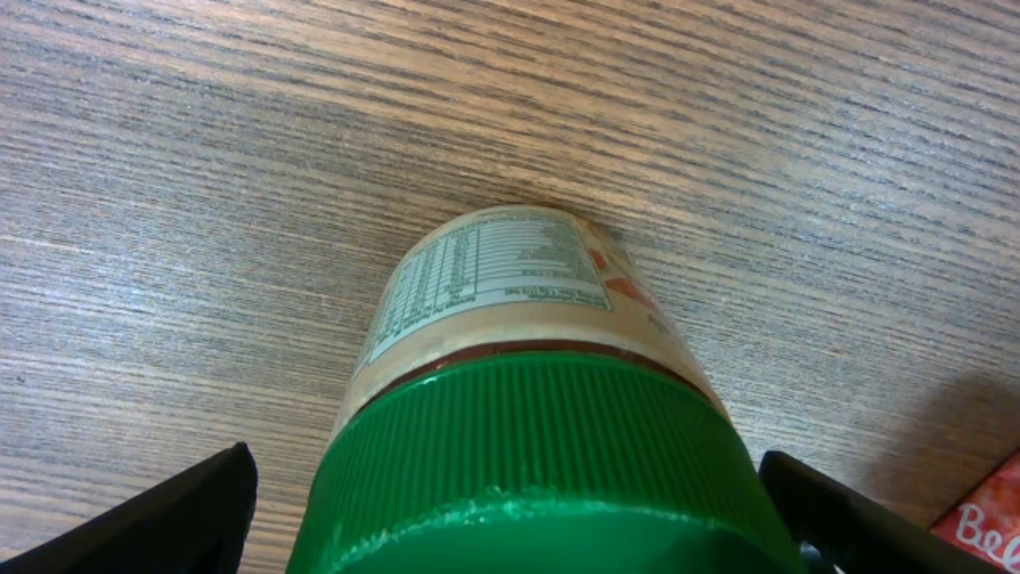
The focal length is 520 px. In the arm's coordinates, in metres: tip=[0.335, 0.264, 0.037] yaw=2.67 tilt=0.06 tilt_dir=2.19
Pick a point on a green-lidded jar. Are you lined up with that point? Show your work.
Green-lidded jar: pixel (536, 453)
Where the gripper would land: (495, 338)
Offset right in the image ≈ 0.002 m
Offset up in the image ≈ 0.034 m (measured parallel to the ground, though from here the point appears below the landing spot)
Image right, in the arm's axes = (cos(yaw), sin(yaw)) = (cos(2.67), sin(2.67)) = (-0.891, 0.454)
Image up, in the arm's axes = (-sin(yaw), cos(yaw)) = (-0.454, -0.891)
Move = offset right × image right + offset up × image up = 0.002 × (-0.891, 0.454) + 0.034 × (-0.454, -0.891) = (-0.017, -0.029) m
Goal = tip + move = (0.335, 0.264) + (-0.017, -0.029) = (0.318, 0.235) m
Distance to move = √((-0.017)² + (-0.029)²) = 0.034 m
Lined up (within 0.02 m)? 0.034 ≥ 0.02, so no
